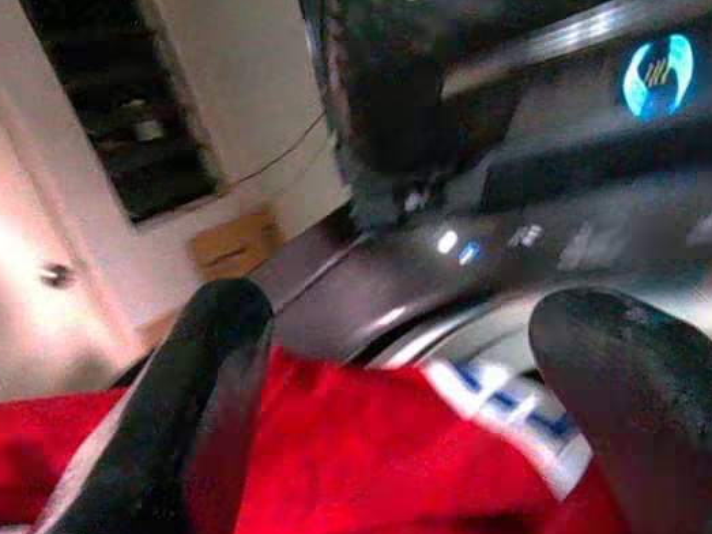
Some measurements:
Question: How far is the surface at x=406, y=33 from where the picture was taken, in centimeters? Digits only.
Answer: 42.9

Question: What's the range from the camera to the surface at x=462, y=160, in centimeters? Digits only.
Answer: 45.0

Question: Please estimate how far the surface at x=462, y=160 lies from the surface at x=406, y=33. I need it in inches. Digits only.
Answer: 4.2

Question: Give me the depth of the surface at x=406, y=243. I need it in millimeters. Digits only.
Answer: 492

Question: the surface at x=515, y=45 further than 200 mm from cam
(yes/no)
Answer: Yes.

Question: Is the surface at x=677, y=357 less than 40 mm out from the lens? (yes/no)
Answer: No.

